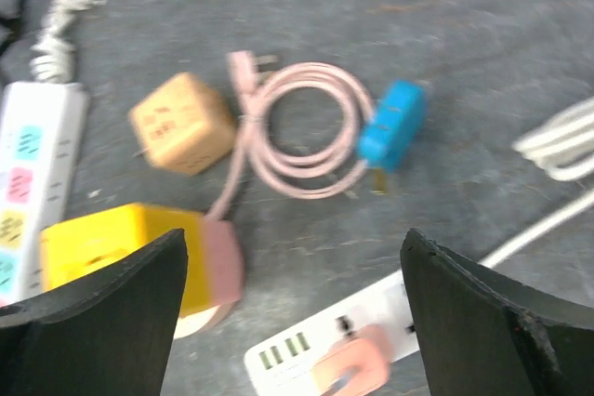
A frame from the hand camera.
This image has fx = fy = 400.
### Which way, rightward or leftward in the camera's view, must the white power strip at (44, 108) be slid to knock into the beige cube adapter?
Rightward

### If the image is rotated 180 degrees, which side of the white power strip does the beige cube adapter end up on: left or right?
Left

